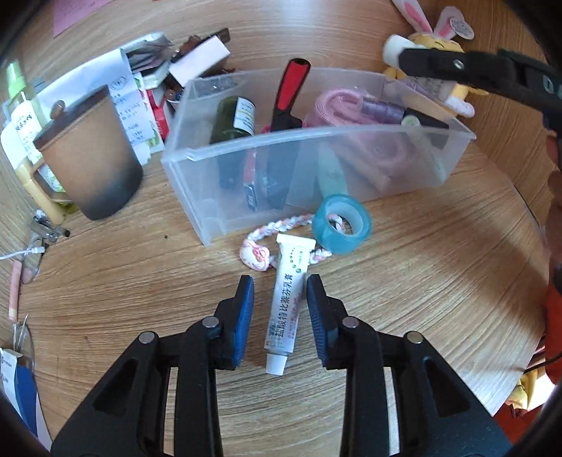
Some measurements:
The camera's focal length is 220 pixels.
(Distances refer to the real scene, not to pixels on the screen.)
Between the point at x=249, y=261 and the point at x=218, y=217, what's the distance?
3.5 centimeters.
What's the distance from my viewpoint to the point at x=249, y=261?
13.5 centimeters.
Are the camera and the point at x=112, y=314 more than 30 centimeters apart? (yes/no)
No.
For the point at x=114, y=186 and the point at x=304, y=168, which is farther from the camera?
The point at x=114, y=186.
i need the depth for the point at x=396, y=239
15.1 centimeters.
Is the separation between the point at x=198, y=212 and the camera under 6 centimeters? (yes/no)
No.
What's the camera depth reading for the point at x=218, y=217?
13.6 centimeters.
